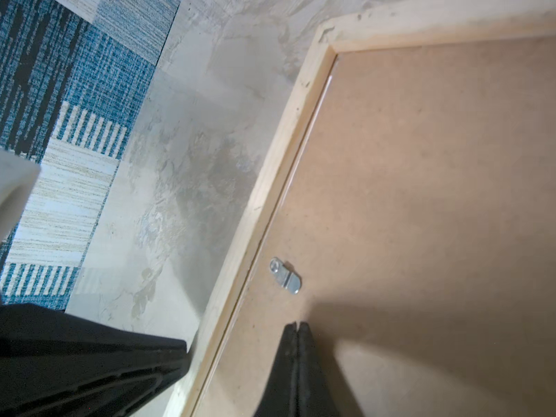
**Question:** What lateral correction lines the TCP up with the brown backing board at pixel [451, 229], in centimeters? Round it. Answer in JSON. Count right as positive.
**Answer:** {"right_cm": 5}

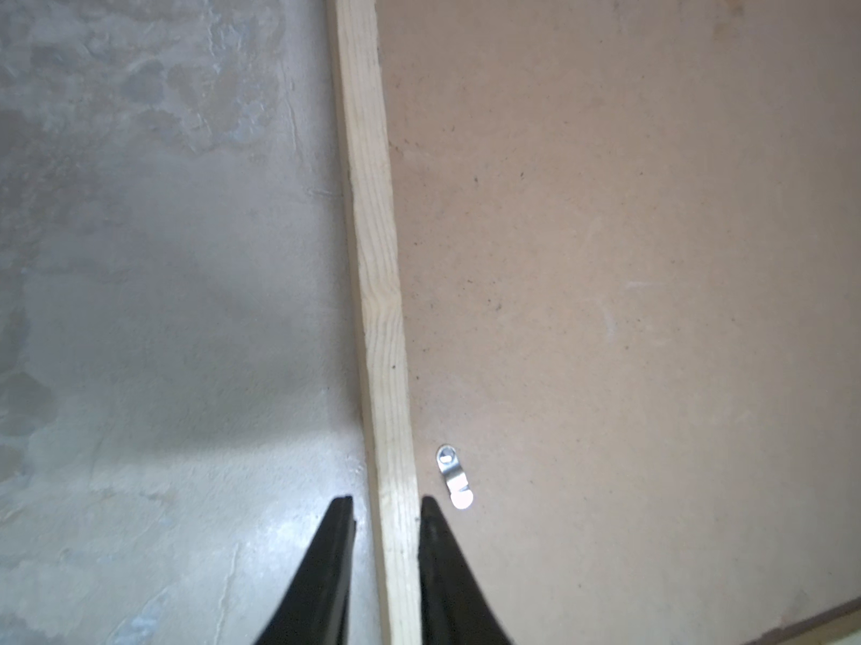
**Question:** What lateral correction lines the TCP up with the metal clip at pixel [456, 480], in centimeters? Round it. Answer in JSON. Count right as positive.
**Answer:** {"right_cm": 3}

